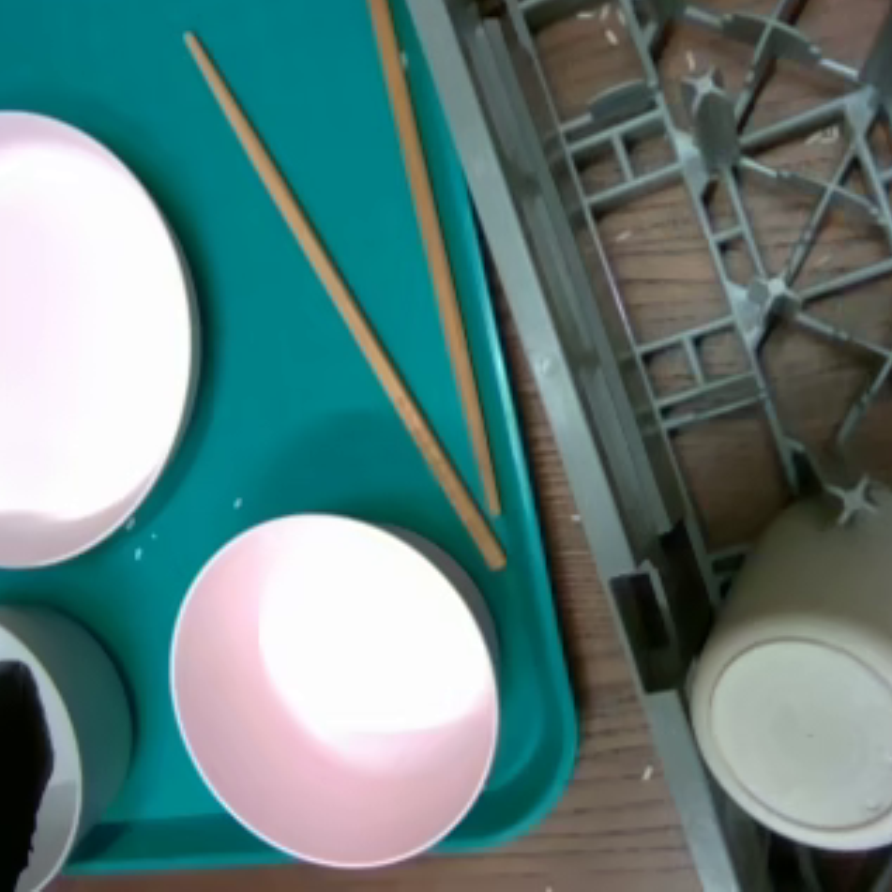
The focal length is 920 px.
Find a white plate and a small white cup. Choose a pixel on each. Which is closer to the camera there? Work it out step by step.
White plate: pixel (12, 325), depth: about 39.3 cm
Small white cup: pixel (868, 600), depth: about 19.7 cm
Compare the depths: 19.7 < 39.3
Answer: small white cup
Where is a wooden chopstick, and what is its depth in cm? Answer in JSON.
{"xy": [448, 305], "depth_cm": 33.2}
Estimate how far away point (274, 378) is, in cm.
35.9
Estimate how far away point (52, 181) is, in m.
0.381
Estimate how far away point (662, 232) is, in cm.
30.8
